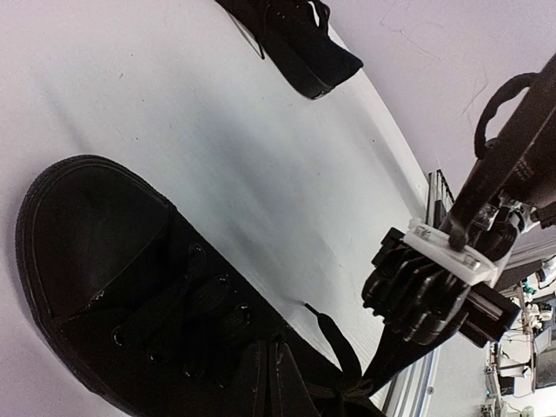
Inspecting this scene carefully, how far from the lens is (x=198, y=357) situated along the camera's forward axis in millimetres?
103

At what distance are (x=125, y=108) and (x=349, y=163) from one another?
255 mm

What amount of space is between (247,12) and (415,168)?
1.431ft

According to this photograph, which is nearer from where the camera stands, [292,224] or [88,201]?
[88,201]

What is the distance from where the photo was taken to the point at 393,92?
54.7 centimetres

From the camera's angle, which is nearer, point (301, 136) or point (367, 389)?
point (367, 389)

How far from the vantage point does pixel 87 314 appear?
87mm

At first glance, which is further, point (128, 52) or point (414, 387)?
point (414, 387)

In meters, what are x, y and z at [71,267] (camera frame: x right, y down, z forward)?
(-0.072, 0.023, 0.089)

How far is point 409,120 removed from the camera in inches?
22.19

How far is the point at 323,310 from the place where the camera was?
0.228 meters

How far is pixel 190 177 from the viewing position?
0.604 feet

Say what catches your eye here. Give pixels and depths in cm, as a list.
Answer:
- knot (349,383): 12.9 cm

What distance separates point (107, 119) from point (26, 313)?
116 mm

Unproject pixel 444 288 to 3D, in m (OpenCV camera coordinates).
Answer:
(0.062, 0.031, 0.090)

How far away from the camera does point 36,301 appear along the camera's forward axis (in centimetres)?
8.2

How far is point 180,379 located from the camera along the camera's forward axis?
0.101 m

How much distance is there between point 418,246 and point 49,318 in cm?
14.2
